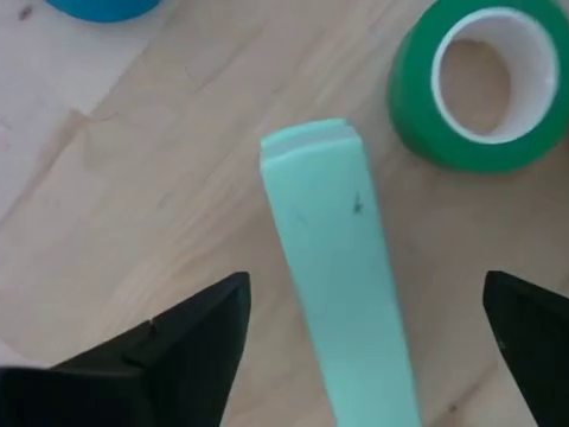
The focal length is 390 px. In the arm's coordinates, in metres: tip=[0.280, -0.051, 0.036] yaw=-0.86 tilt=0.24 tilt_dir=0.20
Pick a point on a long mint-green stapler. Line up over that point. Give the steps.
Long mint-green stapler: at (333, 273)
Where the gripper would land: (365, 284)
Gap right in the picture ~ -0.010 m
Gap up in the picture ~ 0.006 m
Picture right, in the arm's axes = (cos(yaw), sin(yaw)) = (cos(-0.86), sin(-0.86)) = (0.652, -0.758)
Picture up, in the arm's axes = (-sin(yaw), cos(yaw)) = (0.758, 0.652)
Move = gap right * picture right + gap up * picture up = -0.010 * (0.652, -0.758) + 0.006 * (0.758, 0.652) = (-0.002, 0.011) m
Goal = tip + move = (0.280, -0.051) + (-0.002, 0.011) = (0.278, -0.040) m
Distance to move = sqrt((-0.002)**2 + 0.011**2) = 0.011 m
Lined up before moving (within 0.02 m)? 0.011 < 0.02, so yes
